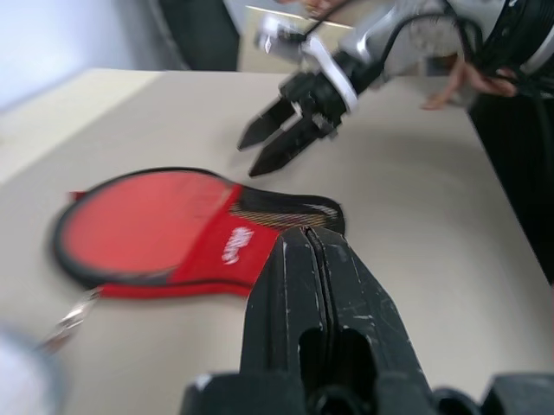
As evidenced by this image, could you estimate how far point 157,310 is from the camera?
0.264 meters

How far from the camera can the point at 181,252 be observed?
30.4cm

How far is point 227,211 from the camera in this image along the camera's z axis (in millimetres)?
344

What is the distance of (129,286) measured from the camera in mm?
277

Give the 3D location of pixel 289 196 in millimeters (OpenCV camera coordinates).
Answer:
(14, -13, 359)

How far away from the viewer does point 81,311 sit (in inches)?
10.38

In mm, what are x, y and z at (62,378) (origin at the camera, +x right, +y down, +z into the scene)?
(-143, 113, 225)

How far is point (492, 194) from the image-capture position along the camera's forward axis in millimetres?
352

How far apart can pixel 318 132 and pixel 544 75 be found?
0.630ft

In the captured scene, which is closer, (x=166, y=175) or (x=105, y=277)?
(x=105, y=277)

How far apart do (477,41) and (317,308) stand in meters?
0.313

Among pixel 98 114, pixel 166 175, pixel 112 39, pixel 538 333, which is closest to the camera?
pixel 538 333

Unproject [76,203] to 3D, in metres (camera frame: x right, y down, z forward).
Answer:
(-0.215, -0.006, 0.365)

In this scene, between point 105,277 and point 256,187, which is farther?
point 256,187

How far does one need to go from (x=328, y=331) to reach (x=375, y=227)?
0.273 metres

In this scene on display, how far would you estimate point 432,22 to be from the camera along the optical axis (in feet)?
0.922

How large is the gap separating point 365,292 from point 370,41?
0.292 meters

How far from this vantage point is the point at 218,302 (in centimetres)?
26.8

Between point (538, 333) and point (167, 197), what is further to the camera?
point (167, 197)

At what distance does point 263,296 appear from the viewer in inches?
2.74

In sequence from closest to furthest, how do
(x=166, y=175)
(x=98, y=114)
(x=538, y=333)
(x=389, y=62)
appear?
(x=538, y=333) < (x=389, y=62) < (x=166, y=175) < (x=98, y=114)

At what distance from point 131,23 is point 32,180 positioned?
2.032 ft

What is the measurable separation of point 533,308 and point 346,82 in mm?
231
